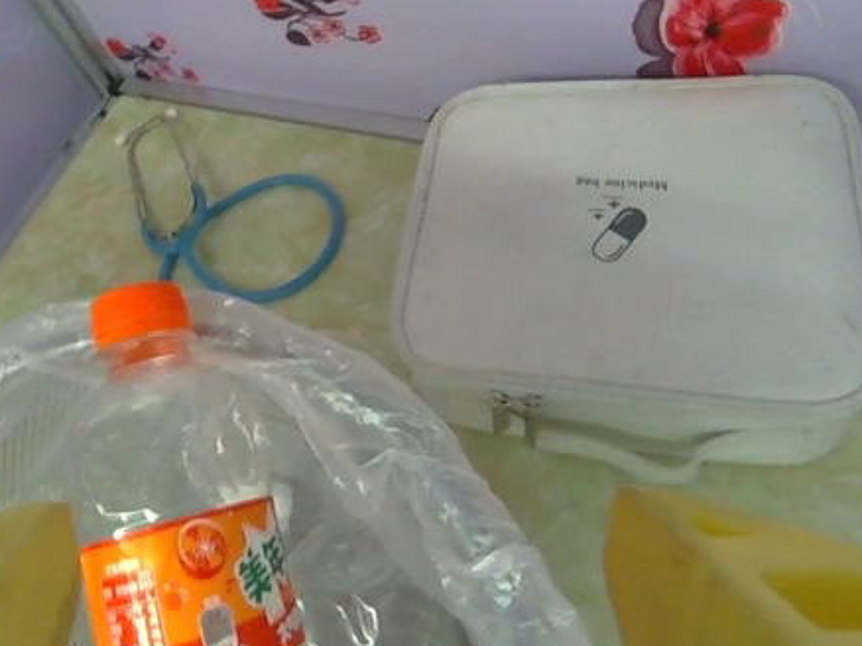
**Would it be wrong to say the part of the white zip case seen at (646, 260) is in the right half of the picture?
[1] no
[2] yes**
1

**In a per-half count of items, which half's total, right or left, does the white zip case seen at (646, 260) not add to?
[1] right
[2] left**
2

